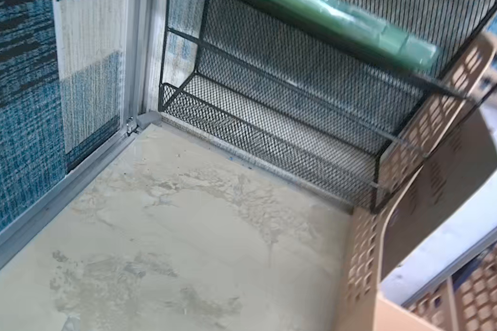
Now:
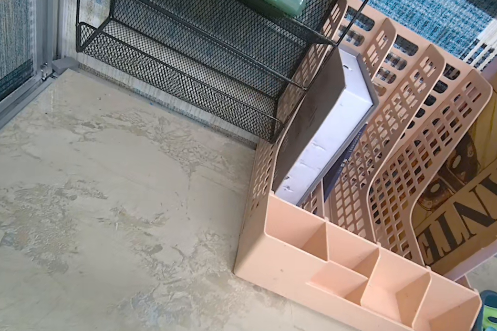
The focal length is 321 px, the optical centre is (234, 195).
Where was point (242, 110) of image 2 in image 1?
[335, 172]
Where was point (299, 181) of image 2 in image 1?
[416, 271]
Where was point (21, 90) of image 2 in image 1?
[107, 145]
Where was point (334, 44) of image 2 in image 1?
[474, 100]
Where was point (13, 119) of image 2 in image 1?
[94, 181]
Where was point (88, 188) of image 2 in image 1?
[158, 262]
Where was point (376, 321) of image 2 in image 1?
out of view
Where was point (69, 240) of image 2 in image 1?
out of view
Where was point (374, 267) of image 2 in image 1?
out of view
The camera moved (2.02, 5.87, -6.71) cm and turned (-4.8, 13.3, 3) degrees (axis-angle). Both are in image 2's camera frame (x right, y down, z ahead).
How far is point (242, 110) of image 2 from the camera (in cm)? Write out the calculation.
Match in image 1: (335, 172)
Lens distortion: small, but non-square pixels can throw off triangulation
Depth by eye ≈ 56.7 cm
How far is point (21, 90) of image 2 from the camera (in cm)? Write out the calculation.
Match in image 1: (107, 145)
Lens distortion: small, but non-square pixels can throw off triangulation
Depth by eye ≈ 48.9 cm
